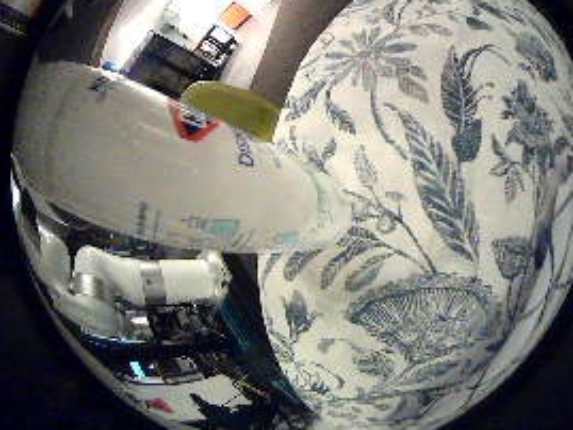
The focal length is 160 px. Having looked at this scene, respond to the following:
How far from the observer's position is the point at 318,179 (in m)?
0.087

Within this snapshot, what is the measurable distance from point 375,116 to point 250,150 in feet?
0.358

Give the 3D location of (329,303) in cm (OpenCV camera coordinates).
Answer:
(3.3, 7.6, 12.8)

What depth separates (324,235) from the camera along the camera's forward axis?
95 mm

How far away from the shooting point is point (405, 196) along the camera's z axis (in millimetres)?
91

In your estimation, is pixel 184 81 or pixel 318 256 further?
pixel 184 81

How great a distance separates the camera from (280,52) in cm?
140.8

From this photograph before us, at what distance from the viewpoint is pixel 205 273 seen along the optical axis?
343mm

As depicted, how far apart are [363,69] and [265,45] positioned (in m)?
2.754

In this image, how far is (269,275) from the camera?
0.169 meters

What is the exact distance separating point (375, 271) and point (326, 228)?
0.054m

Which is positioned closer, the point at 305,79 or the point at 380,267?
the point at 380,267

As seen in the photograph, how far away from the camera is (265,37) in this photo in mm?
1526

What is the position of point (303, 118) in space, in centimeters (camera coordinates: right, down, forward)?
(1.7, -10.1, 14.6)

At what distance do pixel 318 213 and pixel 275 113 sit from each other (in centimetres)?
69.5

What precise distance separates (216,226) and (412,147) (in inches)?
4.94

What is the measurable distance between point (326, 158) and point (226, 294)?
346mm

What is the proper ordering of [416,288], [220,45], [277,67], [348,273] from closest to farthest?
[416,288] < [348,273] < [277,67] < [220,45]

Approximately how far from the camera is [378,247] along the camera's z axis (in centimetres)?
10.4

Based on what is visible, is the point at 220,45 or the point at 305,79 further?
the point at 220,45

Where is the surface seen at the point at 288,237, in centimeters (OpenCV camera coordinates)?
(0.1, 1.0, 7.6)

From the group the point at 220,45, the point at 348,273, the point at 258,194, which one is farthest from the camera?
the point at 220,45

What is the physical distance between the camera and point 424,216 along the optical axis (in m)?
0.083
